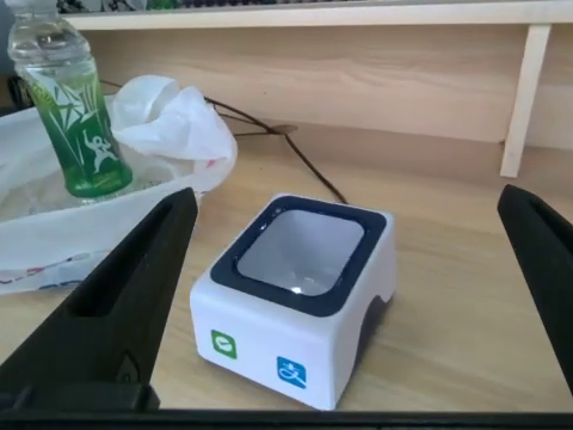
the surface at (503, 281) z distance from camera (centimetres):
27.4
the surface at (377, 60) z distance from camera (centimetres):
51.5
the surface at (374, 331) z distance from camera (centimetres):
25.2
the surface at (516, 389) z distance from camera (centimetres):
20.4
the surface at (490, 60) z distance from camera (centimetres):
44.1
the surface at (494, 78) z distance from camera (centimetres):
44.8
